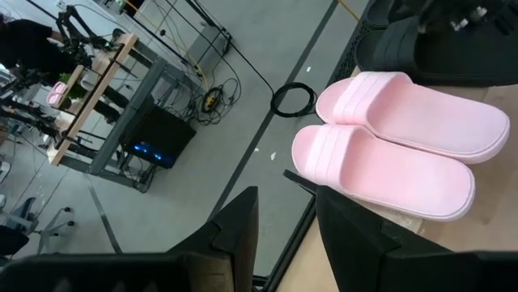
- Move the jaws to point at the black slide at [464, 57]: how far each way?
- Right: 0.260 m, then up: 0.051 m.
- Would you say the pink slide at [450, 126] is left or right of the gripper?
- Right.
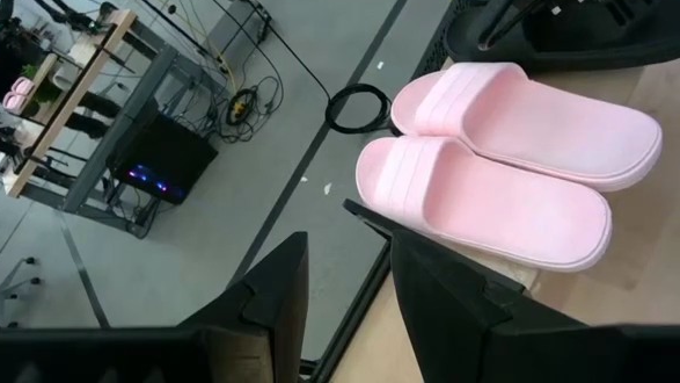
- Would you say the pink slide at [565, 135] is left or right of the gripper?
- Right.
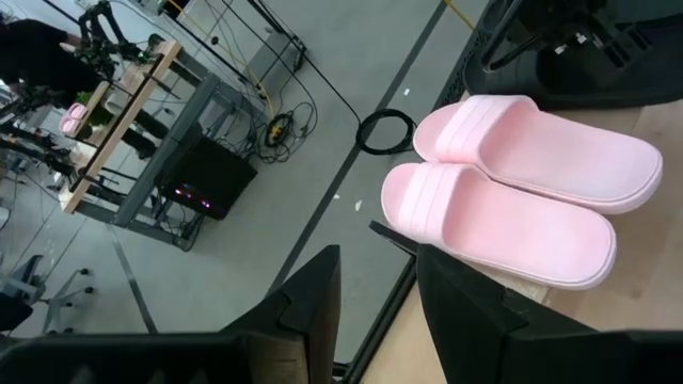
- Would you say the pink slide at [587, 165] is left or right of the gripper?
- Right.
